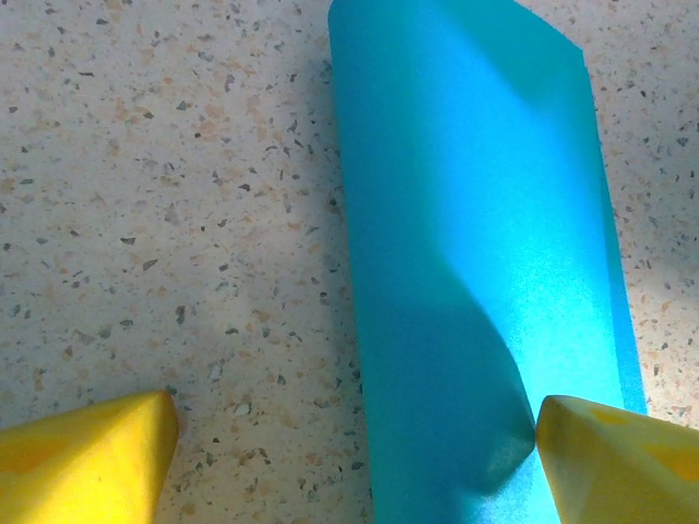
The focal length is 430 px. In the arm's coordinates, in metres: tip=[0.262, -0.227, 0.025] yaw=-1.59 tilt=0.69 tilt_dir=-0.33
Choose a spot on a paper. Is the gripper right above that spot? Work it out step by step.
Paper: at (481, 251)
Where the gripper would land: (341, 407)
Error right in the image ≈ 0.025 m
Error up in the image ≈ 0.035 m
Image right, in the arm's axes = (cos(yaw), sin(yaw)) = (cos(-1.59), sin(-1.59)) = (-0.019, -1.000)
Image up, in the arm's axes = (-sin(yaw), cos(yaw)) = (1.000, -0.019)
Move = error right * image right + error up * image up = 0.025 * (-0.019, -1.000) + 0.035 * (1.000, -0.019) = (0.035, -0.026) m
Goal = tip + move = (0.262, -0.227) + (0.035, -0.026) = (0.297, -0.253) m
Length of the move = sqrt(0.035^2 + (-0.026)^2) = 0.044 m
Lined up (within 0.02 m)? 0.044 >= 0.02, so no
